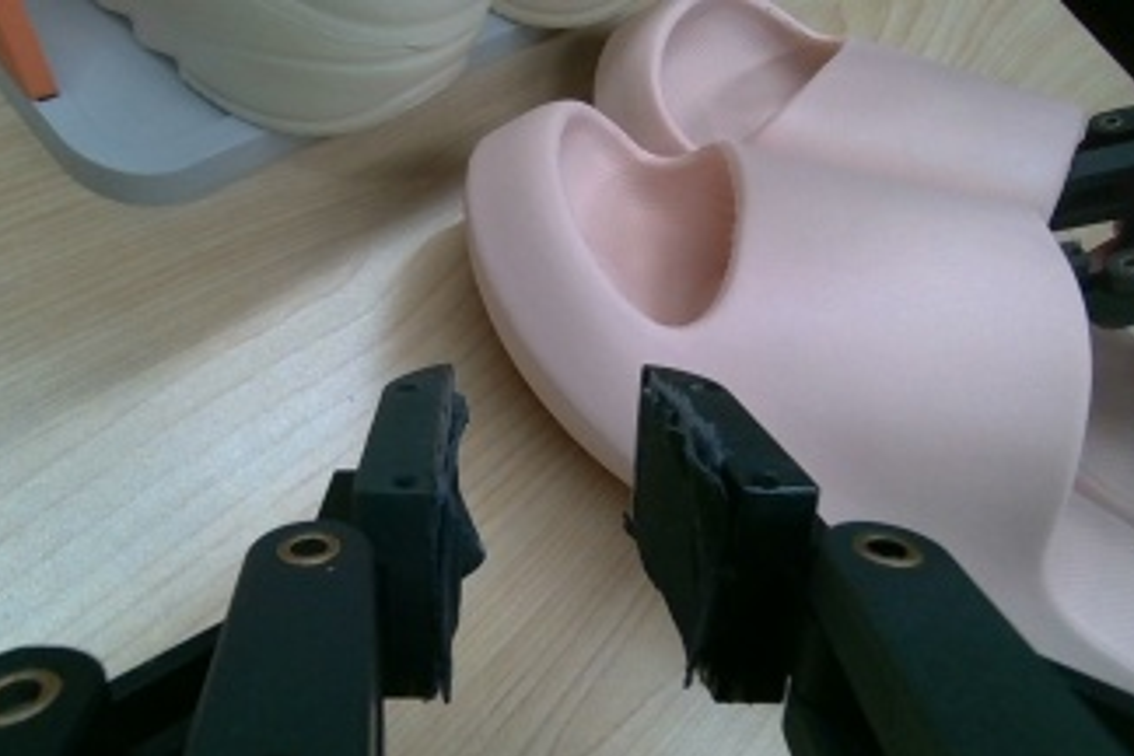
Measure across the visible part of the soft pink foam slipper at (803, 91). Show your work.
Physical size ~ 13.9 cm
Endpoints: (602, 59), (1079, 137)
Size in the image = sqrt((1079 - 602)**2 + (137 - 59)**2) = 483 px
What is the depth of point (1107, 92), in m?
0.428
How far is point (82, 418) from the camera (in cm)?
16.9
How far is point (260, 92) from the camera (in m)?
0.189
